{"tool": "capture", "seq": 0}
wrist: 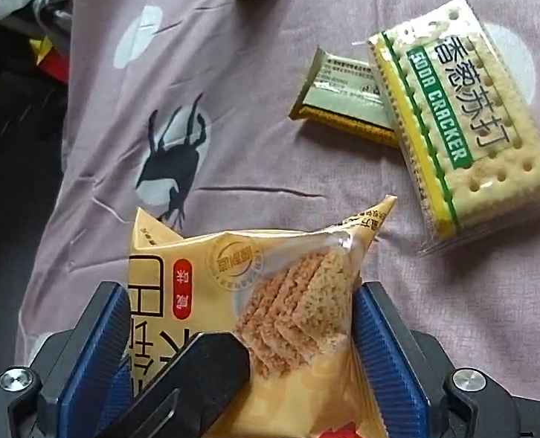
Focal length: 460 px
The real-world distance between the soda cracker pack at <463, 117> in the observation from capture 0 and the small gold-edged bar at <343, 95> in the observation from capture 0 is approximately 7 centimetres.
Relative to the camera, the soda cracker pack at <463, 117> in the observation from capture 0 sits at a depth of 17 centimetres.
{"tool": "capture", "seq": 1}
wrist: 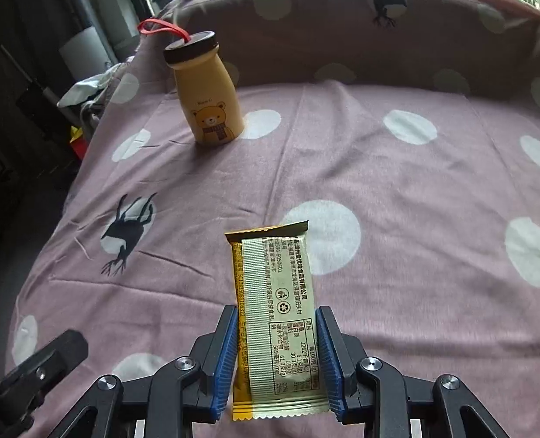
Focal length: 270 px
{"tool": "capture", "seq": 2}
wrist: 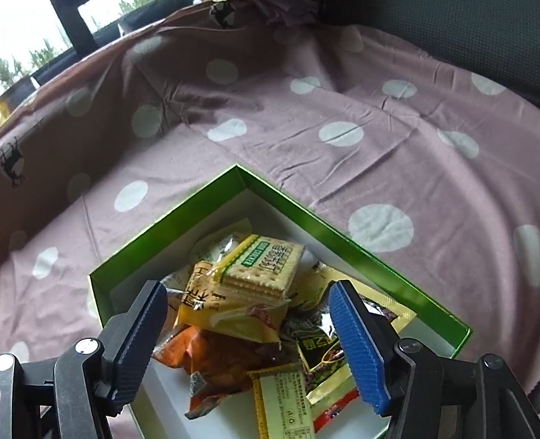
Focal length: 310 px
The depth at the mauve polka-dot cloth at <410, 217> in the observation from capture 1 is 20 centimetres.
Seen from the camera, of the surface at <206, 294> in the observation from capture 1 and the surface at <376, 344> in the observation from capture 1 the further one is the surface at <206, 294> in the observation from capture 1.
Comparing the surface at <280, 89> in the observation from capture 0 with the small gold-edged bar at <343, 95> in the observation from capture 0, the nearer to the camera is the small gold-edged bar at <343, 95> in the observation from capture 0.
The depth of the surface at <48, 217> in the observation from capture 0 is 132 centimetres.
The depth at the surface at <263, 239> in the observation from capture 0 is 12 centimetres.
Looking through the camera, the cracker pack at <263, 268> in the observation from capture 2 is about 22 centimetres away.
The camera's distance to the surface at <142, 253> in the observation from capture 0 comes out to 13 centimetres.
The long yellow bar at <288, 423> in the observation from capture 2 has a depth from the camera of 18 centimetres.
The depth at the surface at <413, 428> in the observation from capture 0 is 7 centimetres.
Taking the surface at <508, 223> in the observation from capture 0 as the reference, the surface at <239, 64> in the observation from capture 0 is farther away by 14 centimetres.
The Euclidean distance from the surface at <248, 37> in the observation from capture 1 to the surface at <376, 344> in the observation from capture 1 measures 48 centimetres.
